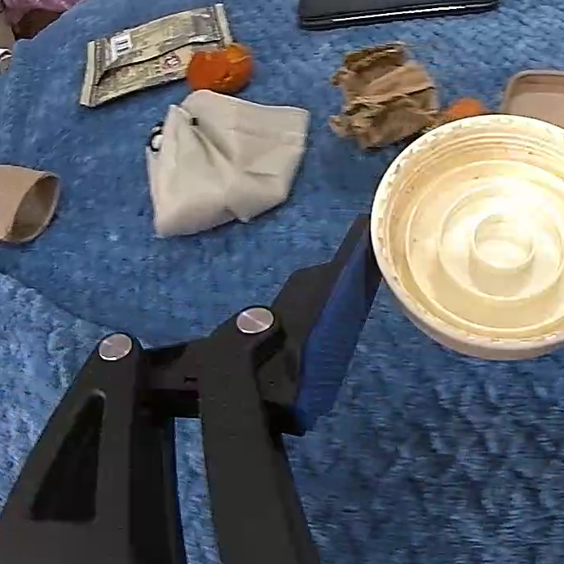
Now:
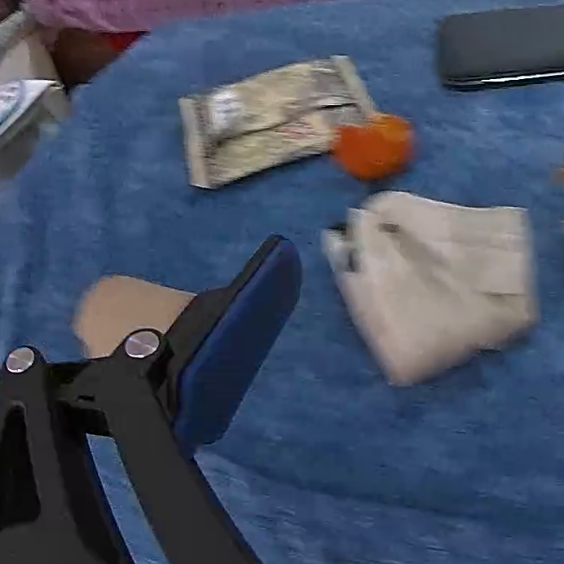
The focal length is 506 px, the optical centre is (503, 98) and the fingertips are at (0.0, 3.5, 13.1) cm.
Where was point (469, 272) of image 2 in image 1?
[242, 156]
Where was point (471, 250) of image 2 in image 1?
[249, 138]
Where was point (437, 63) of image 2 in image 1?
[299, 8]
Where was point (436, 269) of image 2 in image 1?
[217, 152]
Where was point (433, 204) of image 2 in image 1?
[229, 100]
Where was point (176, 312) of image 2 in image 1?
[32, 183]
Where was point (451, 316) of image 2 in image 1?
[215, 188]
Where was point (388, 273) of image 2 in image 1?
[176, 153]
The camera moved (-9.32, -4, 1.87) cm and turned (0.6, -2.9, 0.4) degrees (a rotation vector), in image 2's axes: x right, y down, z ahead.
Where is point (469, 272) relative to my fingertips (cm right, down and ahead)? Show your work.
Match in image 1: (242, 156)
Lens distortion: too large to triangulate
Depth by eye ≈ 19.0 cm
Right of the camera ≈ -1.3 cm
Down from the camera ≈ 6.8 cm
Offset = (right, down, depth) − fingertips = (-1.3, 6.8, 19.0) − (0.0, 3.5, 13.1) = (-1.3, 3.3, 5.9) cm
Would closing now pinch that exact spot? no
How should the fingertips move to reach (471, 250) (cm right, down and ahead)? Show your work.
Match in image 1: (249, 138)
Lens distortion: too large to triangulate
Depth by eye ≈ 19.8 cm
Right of the camera ≈ -1.3 cm
Down from the camera ≈ 6.1 cm
Offset = (right, down, depth) − fingertips = (-1.3, 6.1, 19.8) − (0.0, 3.5, 13.1) = (-1.3, 2.6, 6.7) cm
Would closing now pinch that exact spot? no
